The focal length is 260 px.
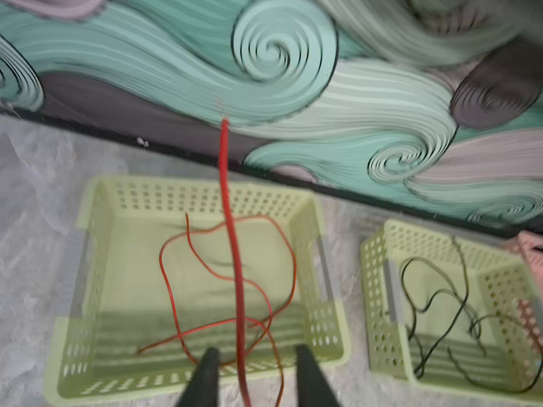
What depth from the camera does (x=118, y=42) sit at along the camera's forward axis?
12.49 inches

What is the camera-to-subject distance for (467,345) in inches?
17.79

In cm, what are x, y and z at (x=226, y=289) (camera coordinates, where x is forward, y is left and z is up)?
(35.3, 6.5, -11.3)

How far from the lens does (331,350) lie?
30.6 centimetres

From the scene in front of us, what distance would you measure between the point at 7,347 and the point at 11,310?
0.04 meters

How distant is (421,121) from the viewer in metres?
0.42

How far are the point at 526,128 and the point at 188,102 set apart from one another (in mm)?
527

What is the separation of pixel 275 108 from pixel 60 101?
332 mm

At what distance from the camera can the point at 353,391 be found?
355 millimetres

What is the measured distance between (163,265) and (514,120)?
559mm

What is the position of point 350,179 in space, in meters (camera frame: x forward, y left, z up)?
(0.536, -0.158, 0.044)

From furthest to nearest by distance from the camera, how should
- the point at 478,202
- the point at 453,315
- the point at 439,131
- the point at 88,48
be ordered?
1. the point at 478,202
2. the point at 453,315
3. the point at 439,131
4. the point at 88,48

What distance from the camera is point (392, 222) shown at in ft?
1.36

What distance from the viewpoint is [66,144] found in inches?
14.59

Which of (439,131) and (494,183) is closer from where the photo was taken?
(439,131)

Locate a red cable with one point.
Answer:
(232, 253)

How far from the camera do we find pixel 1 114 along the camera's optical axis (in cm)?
36.9

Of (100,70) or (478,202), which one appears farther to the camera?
(478,202)
